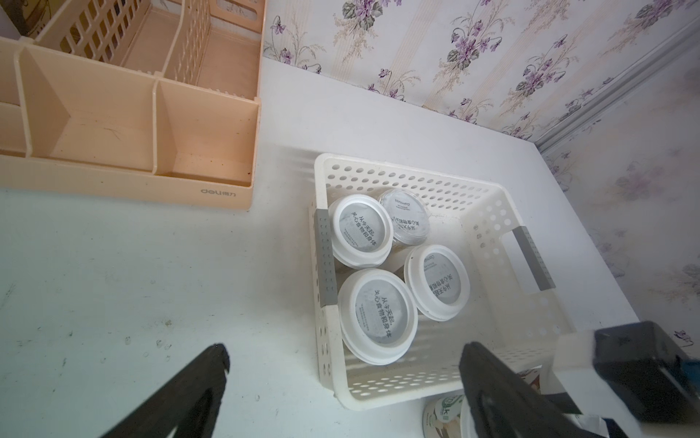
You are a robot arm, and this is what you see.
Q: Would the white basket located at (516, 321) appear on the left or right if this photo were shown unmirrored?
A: right
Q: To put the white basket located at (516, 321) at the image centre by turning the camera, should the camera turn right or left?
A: right
